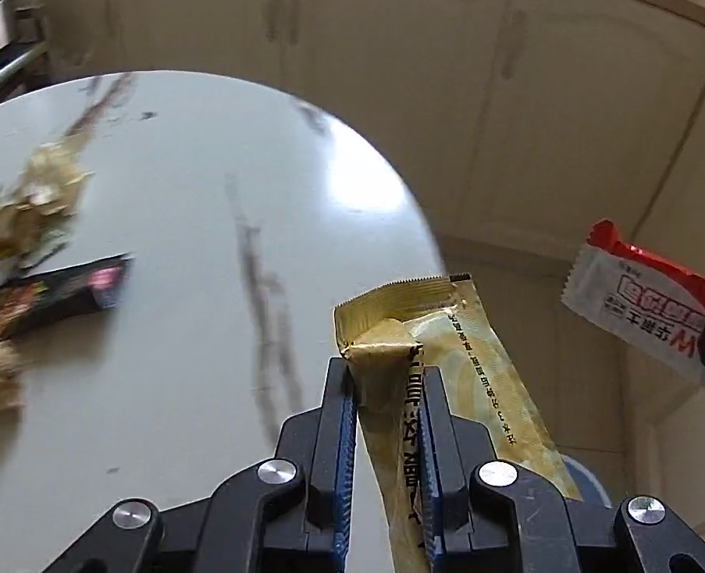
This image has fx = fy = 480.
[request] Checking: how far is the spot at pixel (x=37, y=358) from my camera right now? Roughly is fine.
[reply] Approx. 8 inches
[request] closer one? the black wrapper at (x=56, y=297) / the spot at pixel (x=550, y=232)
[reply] The black wrapper at (x=56, y=297)
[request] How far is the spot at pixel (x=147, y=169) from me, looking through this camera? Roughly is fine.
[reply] Approx. 12 inches
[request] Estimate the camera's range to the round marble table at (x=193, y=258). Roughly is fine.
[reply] Approx. 10 inches
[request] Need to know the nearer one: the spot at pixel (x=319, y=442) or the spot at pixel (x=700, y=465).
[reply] The spot at pixel (x=319, y=442)
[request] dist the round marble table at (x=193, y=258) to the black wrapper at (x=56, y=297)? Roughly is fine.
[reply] Approx. 3 inches
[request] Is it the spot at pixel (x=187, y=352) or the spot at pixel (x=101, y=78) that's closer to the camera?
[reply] The spot at pixel (x=187, y=352)
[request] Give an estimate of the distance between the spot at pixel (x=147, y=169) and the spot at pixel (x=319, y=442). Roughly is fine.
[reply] Approx. 11 inches
